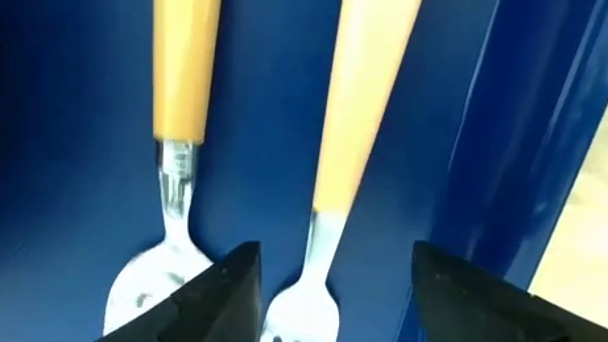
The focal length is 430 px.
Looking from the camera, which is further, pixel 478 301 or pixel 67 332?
pixel 67 332

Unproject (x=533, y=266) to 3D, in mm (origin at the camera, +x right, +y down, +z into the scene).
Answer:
(65, 27, 119)

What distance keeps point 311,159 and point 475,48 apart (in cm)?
5.2

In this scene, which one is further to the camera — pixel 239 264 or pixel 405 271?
pixel 405 271

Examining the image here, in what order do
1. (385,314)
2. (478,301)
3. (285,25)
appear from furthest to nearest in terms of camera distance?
(385,314) → (285,25) → (478,301)

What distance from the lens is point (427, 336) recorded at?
0.322 feet

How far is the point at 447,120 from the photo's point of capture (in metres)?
0.116

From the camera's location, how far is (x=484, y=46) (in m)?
0.109

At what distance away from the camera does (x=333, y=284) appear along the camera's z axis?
0.137m

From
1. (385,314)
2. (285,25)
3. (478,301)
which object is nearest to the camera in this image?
(478,301)

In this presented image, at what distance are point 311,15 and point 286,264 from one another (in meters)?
0.075

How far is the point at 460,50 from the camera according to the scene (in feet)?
0.360

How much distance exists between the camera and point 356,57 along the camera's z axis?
109 millimetres

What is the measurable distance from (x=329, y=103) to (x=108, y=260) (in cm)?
9.1

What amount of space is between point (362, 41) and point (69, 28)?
79 millimetres

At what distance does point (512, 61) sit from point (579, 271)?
71mm

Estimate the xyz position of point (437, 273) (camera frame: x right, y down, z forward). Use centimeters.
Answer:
(2.9, 2.2, 9.1)

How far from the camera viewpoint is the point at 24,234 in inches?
5.60

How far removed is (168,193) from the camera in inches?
4.90

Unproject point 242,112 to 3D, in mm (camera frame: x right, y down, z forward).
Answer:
(-18, -16, 122)

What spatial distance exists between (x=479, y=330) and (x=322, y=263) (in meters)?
0.064

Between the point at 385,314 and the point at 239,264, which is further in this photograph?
the point at 385,314

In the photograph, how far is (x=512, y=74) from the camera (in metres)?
0.109
